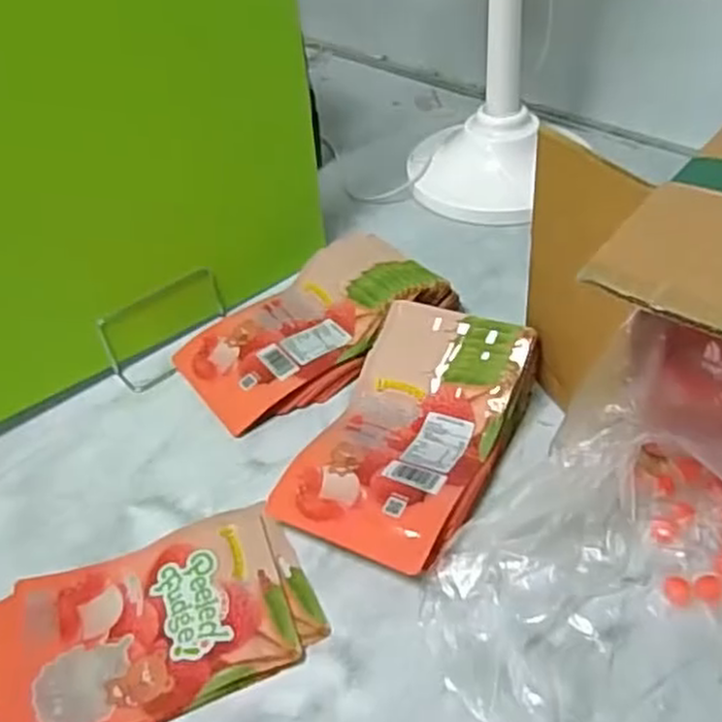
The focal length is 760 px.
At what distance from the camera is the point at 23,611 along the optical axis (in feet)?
2.09

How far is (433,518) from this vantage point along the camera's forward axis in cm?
64.3

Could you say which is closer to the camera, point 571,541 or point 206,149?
point 571,541

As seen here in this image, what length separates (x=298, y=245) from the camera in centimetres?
94.4

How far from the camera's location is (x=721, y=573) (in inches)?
23.95

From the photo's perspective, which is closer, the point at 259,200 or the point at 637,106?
the point at 259,200

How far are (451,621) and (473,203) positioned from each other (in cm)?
65.6

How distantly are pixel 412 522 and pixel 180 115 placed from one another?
515mm

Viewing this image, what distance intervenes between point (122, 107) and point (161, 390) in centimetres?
30.7

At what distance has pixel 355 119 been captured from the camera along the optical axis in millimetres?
1350

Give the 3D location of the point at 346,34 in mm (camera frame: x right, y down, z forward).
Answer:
(-28, -653, 1517)

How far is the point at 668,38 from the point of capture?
42.07 inches

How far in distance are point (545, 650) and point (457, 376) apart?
26.4cm

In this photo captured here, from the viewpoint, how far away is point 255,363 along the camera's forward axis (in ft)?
2.72

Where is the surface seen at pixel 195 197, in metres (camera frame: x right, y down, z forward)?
(-0.191, -0.188, 0.874)

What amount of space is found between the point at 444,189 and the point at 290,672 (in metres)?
0.73

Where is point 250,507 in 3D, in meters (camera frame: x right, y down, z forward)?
(-0.104, 0.137, 0.713)

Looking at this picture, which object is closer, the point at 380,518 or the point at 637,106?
the point at 380,518

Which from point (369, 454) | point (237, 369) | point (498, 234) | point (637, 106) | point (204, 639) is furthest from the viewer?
point (637, 106)

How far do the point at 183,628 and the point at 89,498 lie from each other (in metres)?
0.19

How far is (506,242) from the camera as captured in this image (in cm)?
99.2

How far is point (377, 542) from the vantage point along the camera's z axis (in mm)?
639

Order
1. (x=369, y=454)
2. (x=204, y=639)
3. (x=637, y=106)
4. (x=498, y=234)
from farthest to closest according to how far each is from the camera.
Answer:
(x=637, y=106) → (x=498, y=234) → (x=369, y=454) → (x=204, y=639)
